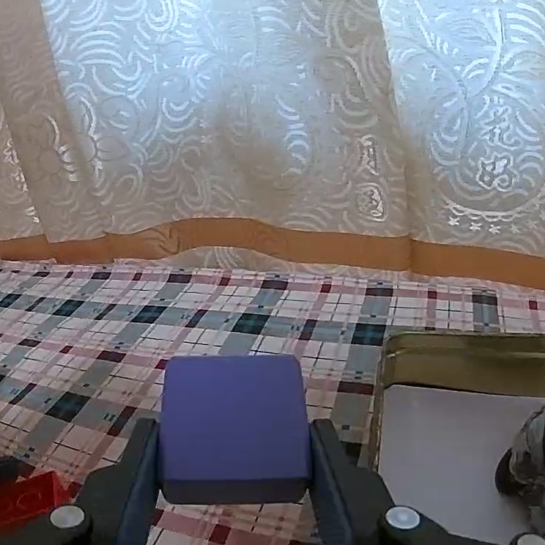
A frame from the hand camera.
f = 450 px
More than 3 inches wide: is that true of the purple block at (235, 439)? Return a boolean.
false

